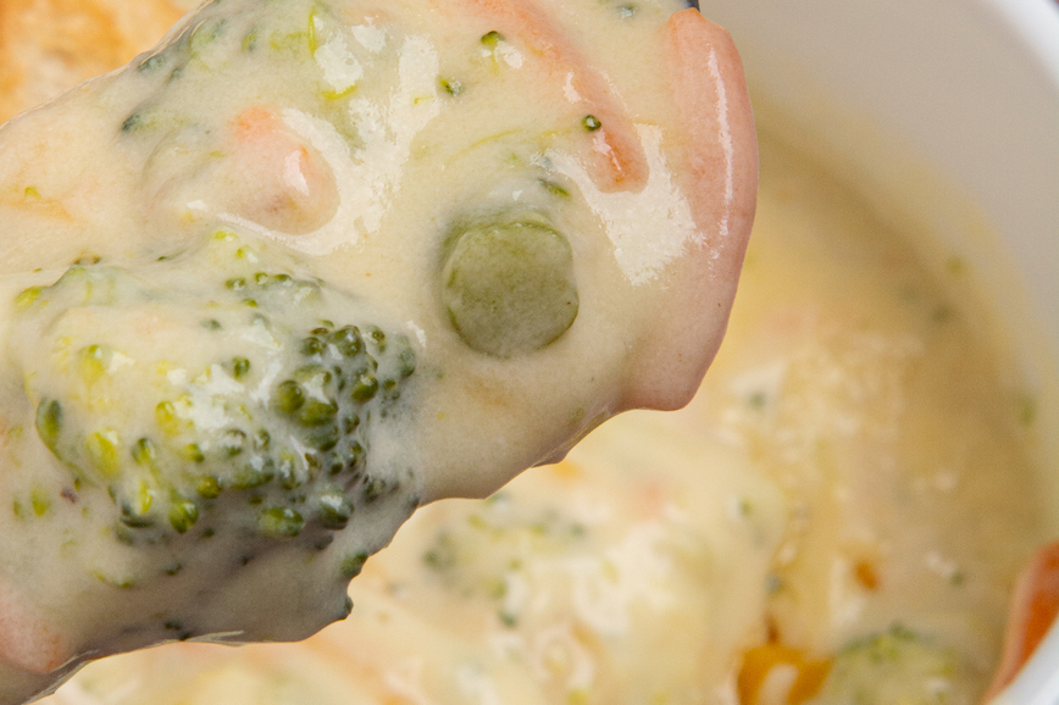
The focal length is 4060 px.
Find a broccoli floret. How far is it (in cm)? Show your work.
Pixel: (218, 401)
Edge pixels: (34, 370), (377, 427)
Size in the image = sqrt((377 - 34)^2 + (427 - 370)^2) = 348 px
Real size: about 2.3 cm
Depth = focal length * real size / size in the image = 4060 * 2.3 / 348 = 26.8 cm
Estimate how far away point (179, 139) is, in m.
0.285
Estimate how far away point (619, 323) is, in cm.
28.4
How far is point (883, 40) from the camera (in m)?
0.371
